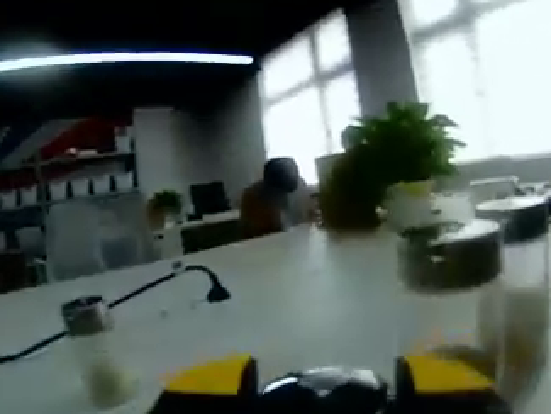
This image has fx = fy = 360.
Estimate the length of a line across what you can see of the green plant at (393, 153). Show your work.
Real span ~ 47.6 cm
Opposite edges: (320, 203), (446, 119)
Span in the image = sqrt((446 - 320)**2 + (203 - 119)**2) = 151 px
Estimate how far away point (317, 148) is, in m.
3.761
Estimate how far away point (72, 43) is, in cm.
281.5
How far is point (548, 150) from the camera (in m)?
2.036
